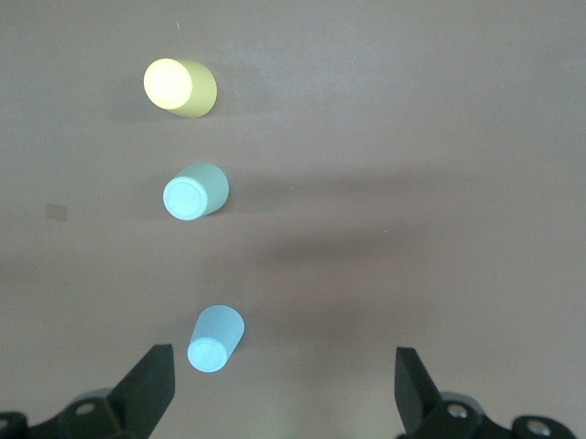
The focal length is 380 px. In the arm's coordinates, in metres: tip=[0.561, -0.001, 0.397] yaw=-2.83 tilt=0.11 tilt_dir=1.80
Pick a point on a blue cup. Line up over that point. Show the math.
Blue cup: at (219, 329)
Going straight down, the gripper lands at: (305, 199)
Offset right in the picture ≈ -0.127 m
Offset up in the picture ≈ -0.180 m
Picture right, in the arm's axes = (cos(yaw), sin(yaw)) = (cos(-2.83), sin(-2.83)) = (-0.952, -0.307)
Picture up, in the arm's axes = (-sin(yaw), cos(yaw)) = (0.307, -0.952)
Move = offset right · picture right + offset up · picture up = -0.127 · (-0.952, -0.307) + (-0.180) · (0.307, -0.952) = (0.066, 0.210) m
New position = tip + move = (0.561, -0.001) + (0.066, 0.210) = (0.627, 0.209) m
Length of the move = √(0.066² + 0.210²) = 0.220 m
Lined up already (within 0.02 m)? 0.220 ≥ 0.02, so no
